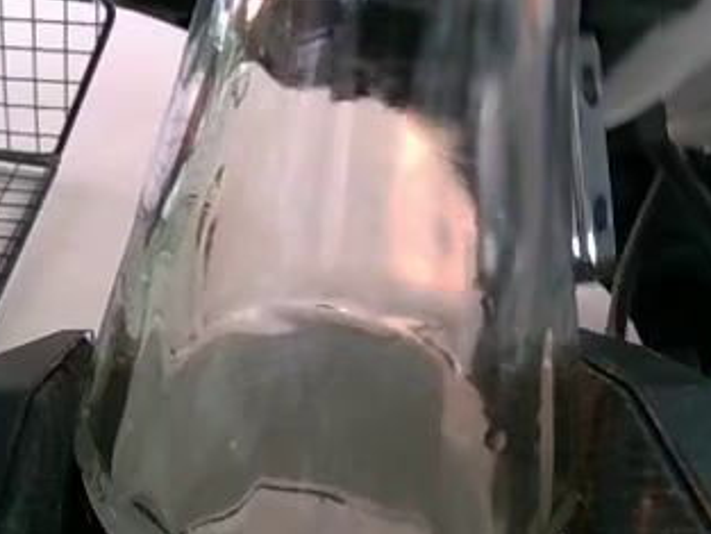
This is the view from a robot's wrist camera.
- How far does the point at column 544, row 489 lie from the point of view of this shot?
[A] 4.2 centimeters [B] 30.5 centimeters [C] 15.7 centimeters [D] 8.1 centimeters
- D
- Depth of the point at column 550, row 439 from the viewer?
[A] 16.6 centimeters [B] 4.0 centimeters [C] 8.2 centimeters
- C
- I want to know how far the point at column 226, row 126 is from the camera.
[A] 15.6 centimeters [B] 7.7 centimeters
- B
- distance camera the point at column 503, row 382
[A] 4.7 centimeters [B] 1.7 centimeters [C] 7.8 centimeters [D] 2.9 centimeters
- C
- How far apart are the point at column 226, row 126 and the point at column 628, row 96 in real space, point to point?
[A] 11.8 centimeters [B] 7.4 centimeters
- A
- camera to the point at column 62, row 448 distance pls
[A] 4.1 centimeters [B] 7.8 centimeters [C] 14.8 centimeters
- B
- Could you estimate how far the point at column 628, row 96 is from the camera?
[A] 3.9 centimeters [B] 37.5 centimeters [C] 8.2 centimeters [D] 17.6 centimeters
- D
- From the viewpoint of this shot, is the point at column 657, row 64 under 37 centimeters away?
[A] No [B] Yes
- B
